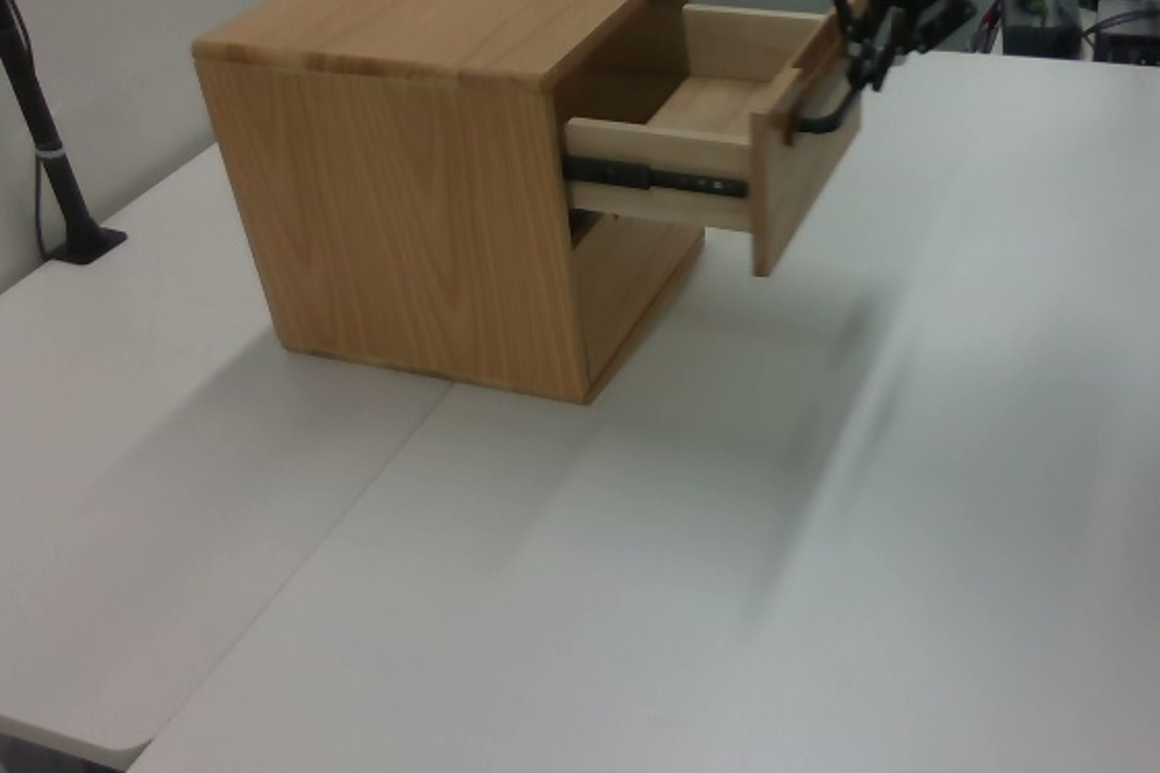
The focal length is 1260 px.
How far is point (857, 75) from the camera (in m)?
1.099
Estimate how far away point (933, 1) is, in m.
1.055
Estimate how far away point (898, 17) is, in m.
1.080
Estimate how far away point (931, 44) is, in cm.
107.9
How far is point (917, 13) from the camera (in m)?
1.056
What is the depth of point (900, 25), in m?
1.069
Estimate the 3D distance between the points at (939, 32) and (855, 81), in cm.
8.2
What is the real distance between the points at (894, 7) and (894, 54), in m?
0.043
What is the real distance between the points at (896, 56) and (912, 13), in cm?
4.6
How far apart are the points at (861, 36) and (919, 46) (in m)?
0.050
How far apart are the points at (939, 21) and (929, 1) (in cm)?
2.5
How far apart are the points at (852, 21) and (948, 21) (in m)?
0.080
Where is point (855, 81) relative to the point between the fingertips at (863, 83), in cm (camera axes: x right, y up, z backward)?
-0.9, -0.1, 1.3
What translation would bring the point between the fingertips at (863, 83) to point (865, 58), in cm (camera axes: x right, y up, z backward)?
-0.3, 1.5, 2.7
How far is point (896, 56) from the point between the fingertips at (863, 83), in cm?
3.9
